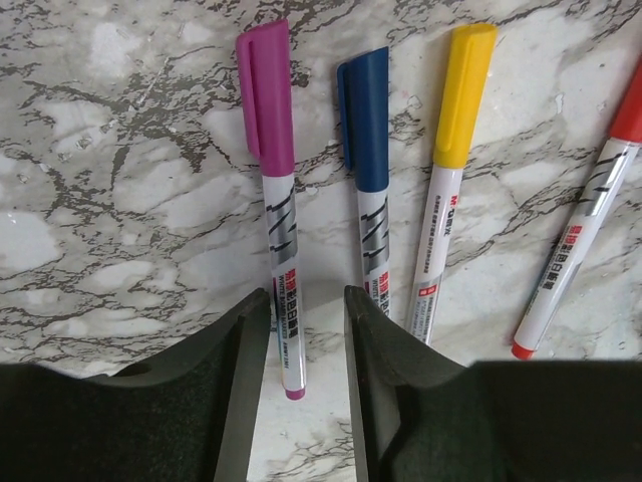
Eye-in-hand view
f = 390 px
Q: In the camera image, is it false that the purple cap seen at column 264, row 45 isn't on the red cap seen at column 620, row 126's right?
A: no
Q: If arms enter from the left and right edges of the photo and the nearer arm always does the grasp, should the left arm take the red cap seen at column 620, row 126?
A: no
